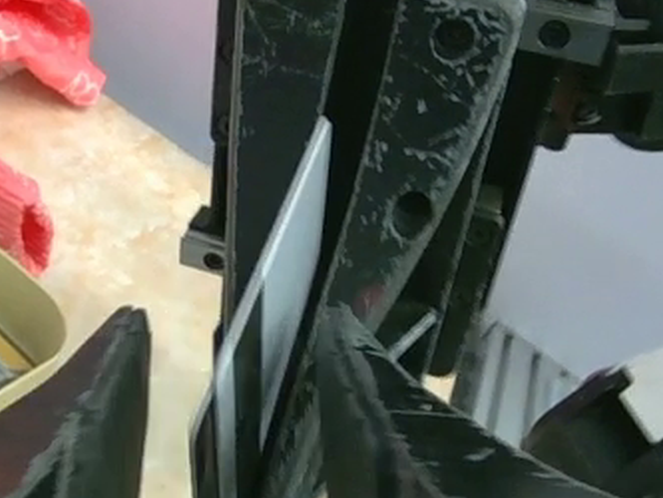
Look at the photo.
distance camera the point at (351, 251)
a) 85 mm b) 43 mm c) 21 mm d) 168 mm
d) 168 mm
Work out which of the point at (540, 16) and the point at (134, 359) is closer to the camera.
a) the point at (540, 16) b) the point at (134, 359)
b) the point at (134, 359)
Need depth of the point at (522, 120) from the camera.
a) 418 mm b) 196 mm
b) 196 mm
what is distance of the point at (618, 172) to the camera
a) 1510 mm b) 750 mm c) 372 mm d) 185 mm
b) 750 mm
Give me the depth of the point at (405, 24).
a) 512 mm b) 286 mm c) 159 mm
c) 159 mm
